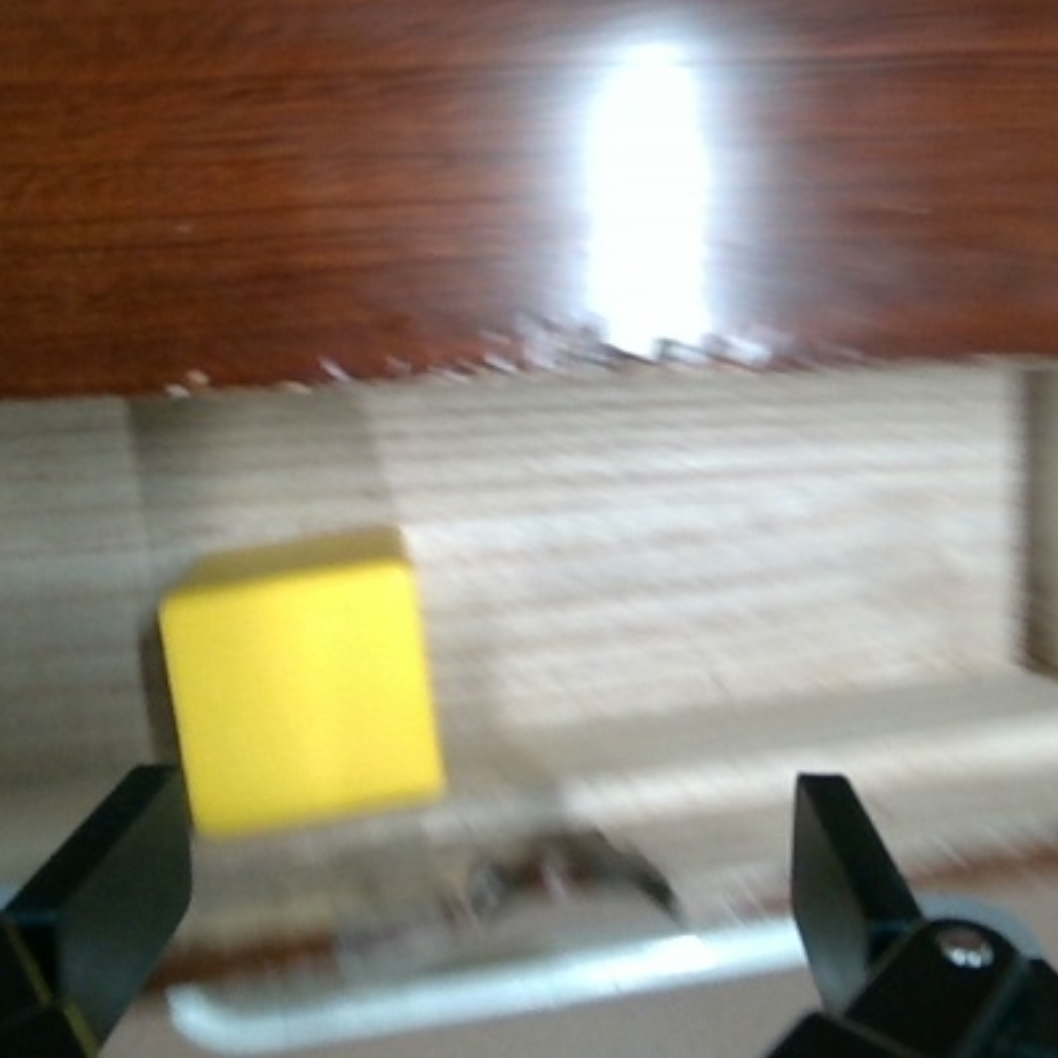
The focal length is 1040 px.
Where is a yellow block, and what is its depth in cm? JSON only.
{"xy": [291, 638], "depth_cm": 20.9}
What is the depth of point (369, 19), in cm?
16.6
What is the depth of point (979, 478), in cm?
28.7
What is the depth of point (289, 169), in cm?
16.5
